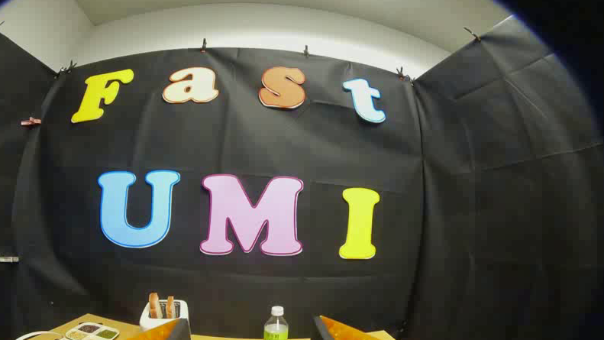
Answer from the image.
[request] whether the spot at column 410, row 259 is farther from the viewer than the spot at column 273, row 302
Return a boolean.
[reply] true
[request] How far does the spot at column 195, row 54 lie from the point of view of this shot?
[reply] ~972 millimeters
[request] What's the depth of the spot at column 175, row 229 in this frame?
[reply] ~723 millimeters
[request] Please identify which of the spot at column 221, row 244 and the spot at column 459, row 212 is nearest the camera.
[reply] the spot at column 221, row 244
